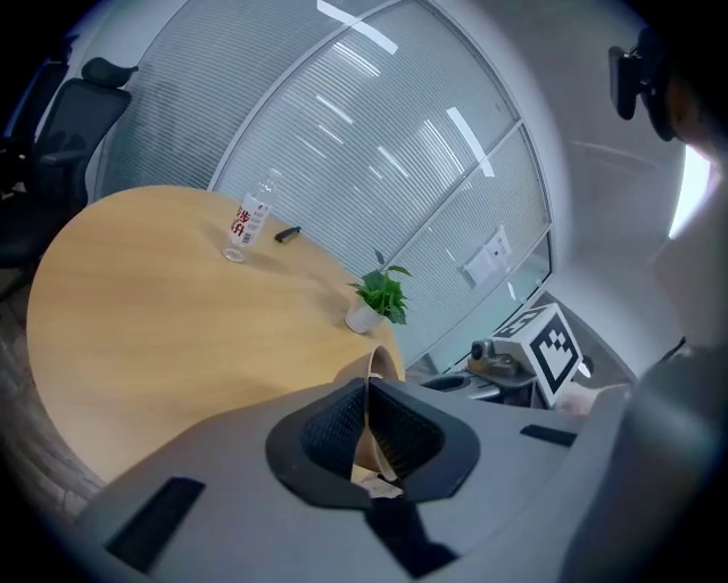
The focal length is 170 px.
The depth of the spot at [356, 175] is 76.9 cm.
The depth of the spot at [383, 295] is 41.9 cm.
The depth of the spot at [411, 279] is 107.8 cm.
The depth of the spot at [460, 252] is 101.8 cm.
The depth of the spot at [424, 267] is 104.6 cm.
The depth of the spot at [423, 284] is 110.3 cm.
